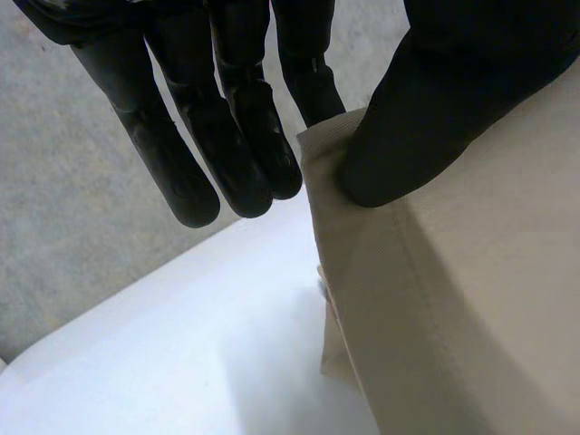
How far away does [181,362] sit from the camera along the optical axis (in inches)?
12.85

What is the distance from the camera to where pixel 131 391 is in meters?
0.32

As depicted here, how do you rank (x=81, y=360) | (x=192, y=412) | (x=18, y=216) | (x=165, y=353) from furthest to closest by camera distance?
(x=18, y=216) → (x=81, y=360) → (x=165, y=353) → (x=192, y=412)

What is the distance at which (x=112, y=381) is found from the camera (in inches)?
14.07

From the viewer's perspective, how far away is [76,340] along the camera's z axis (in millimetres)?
506

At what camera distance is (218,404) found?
25.6cm

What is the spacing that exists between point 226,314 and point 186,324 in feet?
0.17

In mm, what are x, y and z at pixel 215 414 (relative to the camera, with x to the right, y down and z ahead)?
(-53, 137, 250)

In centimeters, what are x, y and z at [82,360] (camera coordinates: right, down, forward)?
(-26.0, 17.4, 43.8)

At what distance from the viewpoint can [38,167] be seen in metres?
0.54

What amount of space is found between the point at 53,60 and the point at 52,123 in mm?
92

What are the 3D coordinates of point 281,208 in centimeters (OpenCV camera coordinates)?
(-1.6, -2.0, 60.4)

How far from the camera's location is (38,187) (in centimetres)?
54.6

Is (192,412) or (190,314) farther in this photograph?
(190,314)

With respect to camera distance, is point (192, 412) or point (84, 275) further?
point (84, 275)

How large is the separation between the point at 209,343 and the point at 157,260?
13.28 inches

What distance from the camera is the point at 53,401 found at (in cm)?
37.7

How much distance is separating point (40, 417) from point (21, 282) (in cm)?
28.5

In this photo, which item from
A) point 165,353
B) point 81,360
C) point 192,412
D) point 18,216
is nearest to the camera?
point 192,412

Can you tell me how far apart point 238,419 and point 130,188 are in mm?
462

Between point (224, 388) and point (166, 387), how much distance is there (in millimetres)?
69

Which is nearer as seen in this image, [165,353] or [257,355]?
[257,355]

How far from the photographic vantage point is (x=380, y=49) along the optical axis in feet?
2.25
